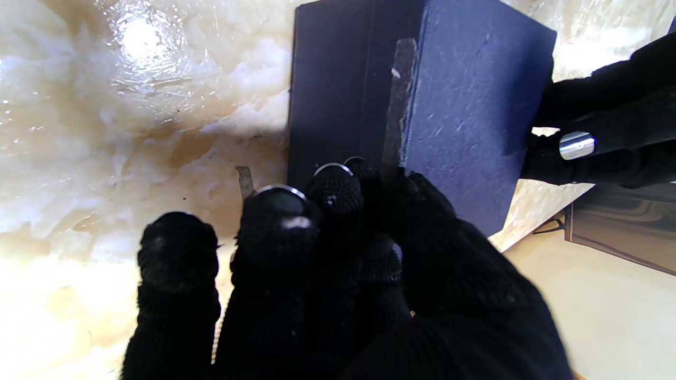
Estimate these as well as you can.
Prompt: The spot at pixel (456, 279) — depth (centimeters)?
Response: 6.9 centimeters

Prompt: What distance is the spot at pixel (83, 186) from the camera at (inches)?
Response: 5.5 inches

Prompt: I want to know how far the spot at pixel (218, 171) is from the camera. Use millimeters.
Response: 173 millimeters

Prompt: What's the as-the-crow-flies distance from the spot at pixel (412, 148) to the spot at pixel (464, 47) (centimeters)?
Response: 5.5 centimeters

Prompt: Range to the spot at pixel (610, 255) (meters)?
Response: 0.469 meters

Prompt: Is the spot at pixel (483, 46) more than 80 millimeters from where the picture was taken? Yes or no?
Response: Yes

